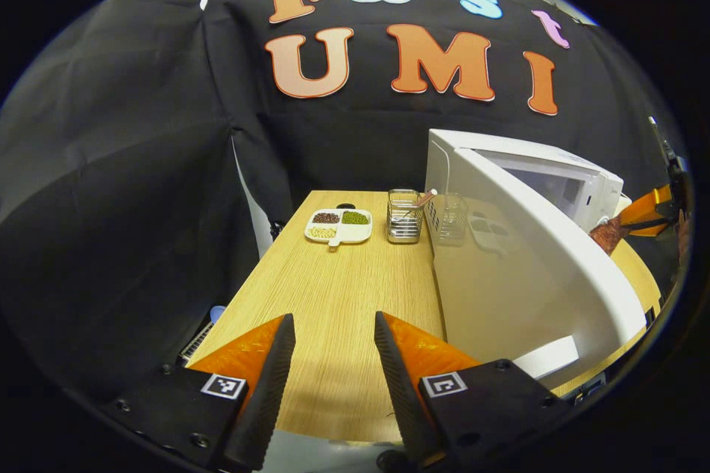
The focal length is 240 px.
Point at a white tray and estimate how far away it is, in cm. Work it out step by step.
Location: (354, 233)
Edge pixels: (304, 228), (372, 228)
Size in the image = 372 - 304 = 68 px
Physical size ≈ 16.2 cm
Distance from the camera = focal length × physical size / size in the image = 240 × 16.2 / 68 = 57.2 cm
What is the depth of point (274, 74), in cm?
70.2
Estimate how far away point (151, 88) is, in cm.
43.4
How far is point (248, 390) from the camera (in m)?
0.061
